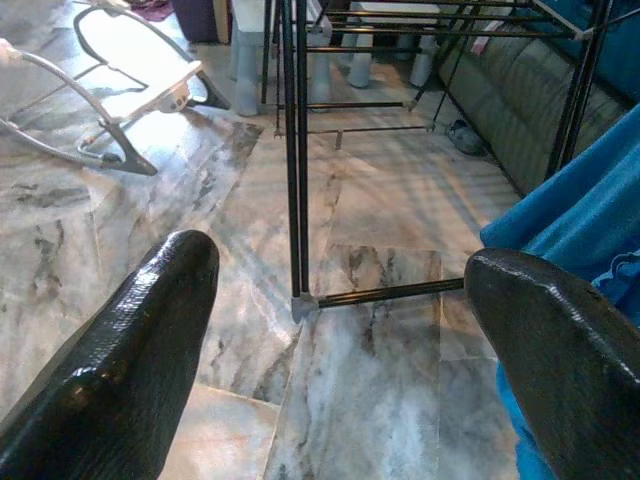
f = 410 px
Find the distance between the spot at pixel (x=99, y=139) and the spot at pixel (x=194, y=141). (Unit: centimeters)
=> around 27 cm
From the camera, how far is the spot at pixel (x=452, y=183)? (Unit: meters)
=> around 1.22 m
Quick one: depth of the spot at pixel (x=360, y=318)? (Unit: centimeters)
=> around 90 cm
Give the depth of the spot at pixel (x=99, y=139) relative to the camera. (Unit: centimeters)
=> around 117 cm
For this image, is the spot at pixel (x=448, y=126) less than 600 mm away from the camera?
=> no
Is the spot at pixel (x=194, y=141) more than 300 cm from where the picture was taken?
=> no
